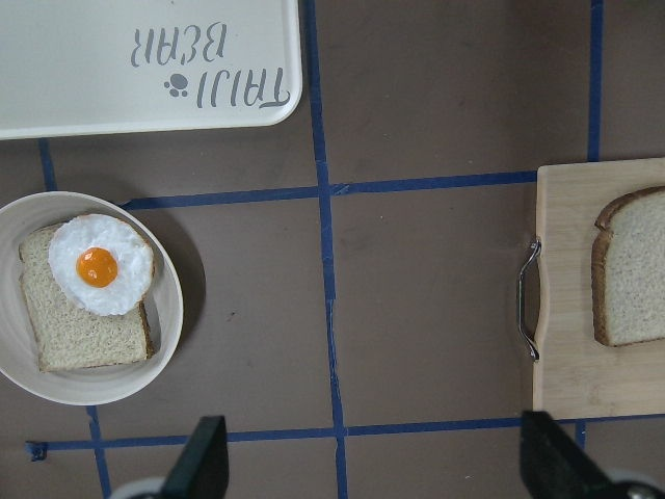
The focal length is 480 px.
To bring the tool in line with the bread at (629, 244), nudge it right.
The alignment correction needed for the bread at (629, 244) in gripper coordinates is 9.4 in right and 1.3 in up.
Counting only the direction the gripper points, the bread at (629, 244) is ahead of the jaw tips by 10.1 in.
